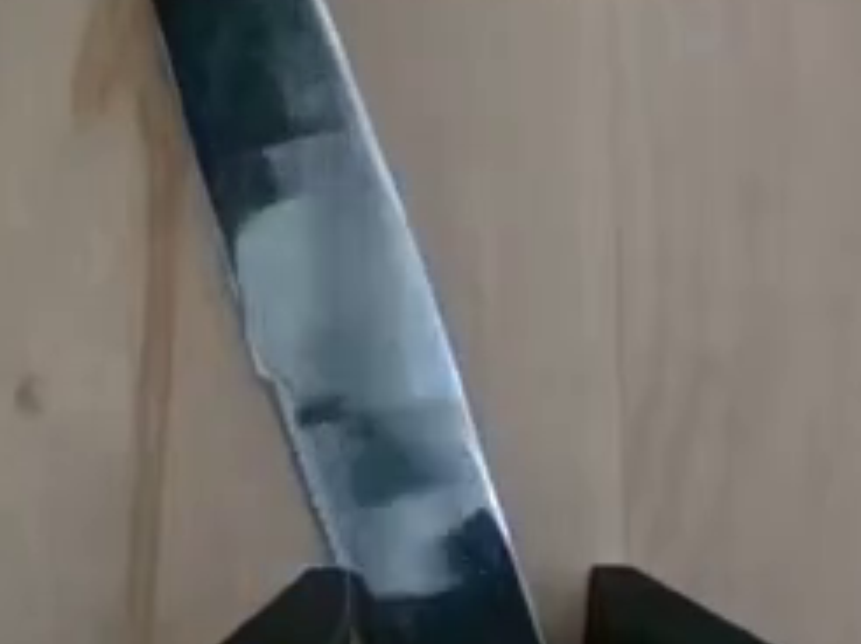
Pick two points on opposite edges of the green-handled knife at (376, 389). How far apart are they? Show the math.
Physical span ≈ 1.6 cm
Edges: (285, 420), (454, 363)
Span in the image = √((454 − 285)² + (420 − 363)²) = 178 px
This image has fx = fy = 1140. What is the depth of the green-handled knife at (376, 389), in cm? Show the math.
Depth = focal length × physical span ÷ span in the image = 1140 × 1.6 ÷ 178 = 10.2 cm
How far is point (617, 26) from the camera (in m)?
0.112
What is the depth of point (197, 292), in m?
0.109
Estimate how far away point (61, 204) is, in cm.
11.2
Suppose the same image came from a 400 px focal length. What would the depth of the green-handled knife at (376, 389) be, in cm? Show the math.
Depth = focal length × physical span ÷ span in the image = 400 × 1.6 ÷ 178 = 3.6 cm
